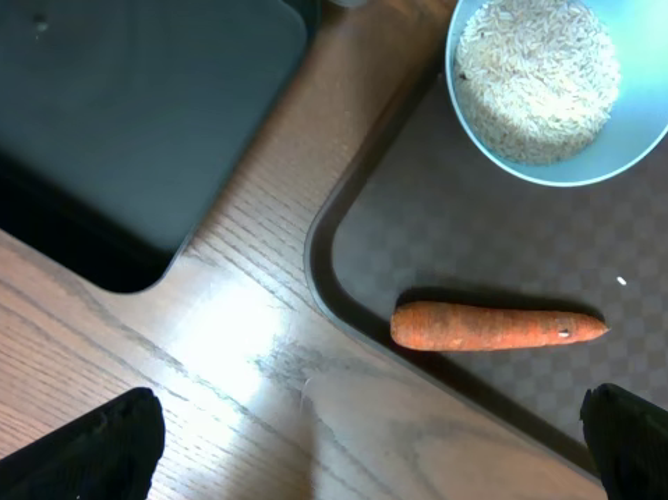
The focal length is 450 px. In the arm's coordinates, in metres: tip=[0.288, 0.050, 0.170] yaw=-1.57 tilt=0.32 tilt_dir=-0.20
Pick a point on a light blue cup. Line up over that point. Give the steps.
Light blue cup: at (650, 25)
Going straight down, the gripper lands at: (349, 265)
Gap right in the picture: about 0.150 m
Gap up in the picture: about 0.128 m
Picture right, in the arm's axes = (cos(yaw), sin(yaw)) = (cos(-1.57), sin(-1.57)) = (0.001, -1.000)
Picture up, in the arm's axes = (-sin(yaw), cos(yaw)) = (1.000, 0.001)
Move = gap right * picture right + gap up * picture up = 0.150 * (0.001, -1.000) + 0.128 * (1.000, 0.001) = (0.128, -0.150) m
Target = tip + move = (0.288, 0.050) + (0.128, -0.150) = (0.416, -0.100) m
Length of the move = sqrt(0.128^2 + (-0.150)^2) = 0.197 m
Lined up before moving (within 0.02 m)? 0.197 >= 0.02, so no
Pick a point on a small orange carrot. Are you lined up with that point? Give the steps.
Small orange carrot: at (433, 326)
Going straight down, the gripper lands at: (349, 265)
Gap right in the picture: about 0.045 m
Gap up in the picture: about -0.030 m
Picture right, in the arm's axes = (cos(yaw), sin(yaw)) = (cos(-1.57), sin(-1.57)) = (0.001, -1.000)
Picture up, in the arm's axes = (-sin(yaw), cos(yaw)) = (1.000, 0.001)
Move = gap right * picture right + gap up * picture up = 0.045 * (0.001, -1.000) + (-0.030) * (1.000, 0.001) = (-0.030, -0.045) m
Target = tip + move = (0.288, 0.050) + (-0.030, -0.045) = (0.258, 0.005) m
Length of the move = sqrt((-0.030)^2 + (-0.045)^2) = 0.054 m
Lined up (within 0.02 m)? 0.054 >= 0.02, so no
